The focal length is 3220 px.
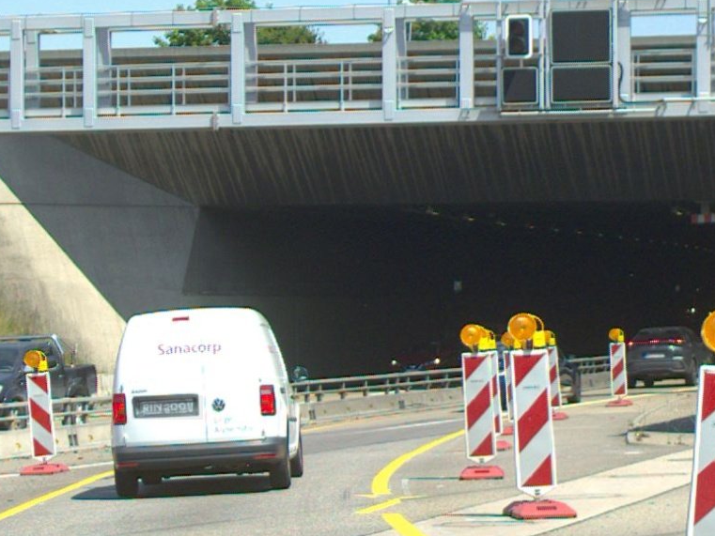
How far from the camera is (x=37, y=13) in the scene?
76.4m

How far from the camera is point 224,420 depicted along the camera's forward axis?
30.7 m

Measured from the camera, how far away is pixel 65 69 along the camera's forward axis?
77.6 metres

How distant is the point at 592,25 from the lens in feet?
241

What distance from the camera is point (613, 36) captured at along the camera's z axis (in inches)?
2893

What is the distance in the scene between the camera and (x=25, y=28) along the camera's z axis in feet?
256

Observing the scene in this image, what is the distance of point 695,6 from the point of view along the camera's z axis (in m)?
74.3
